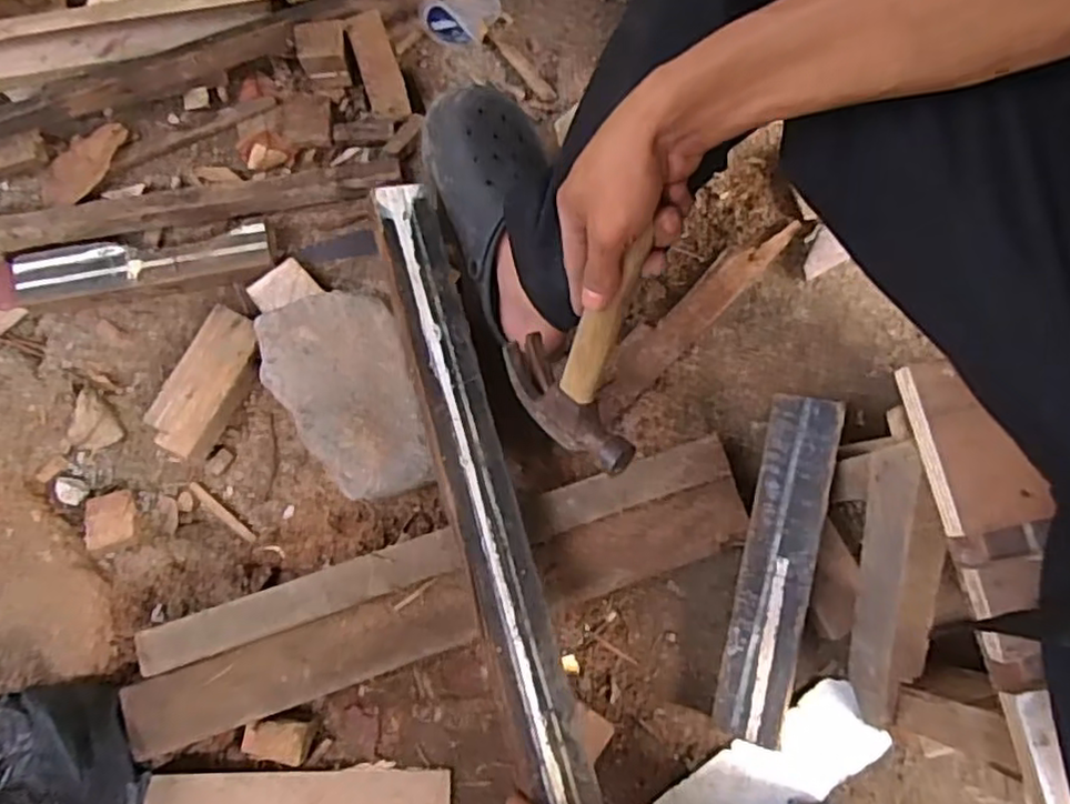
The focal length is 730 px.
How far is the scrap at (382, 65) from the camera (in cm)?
76.3
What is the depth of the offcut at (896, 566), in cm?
58.9
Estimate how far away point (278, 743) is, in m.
0.63
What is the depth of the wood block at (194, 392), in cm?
70.1
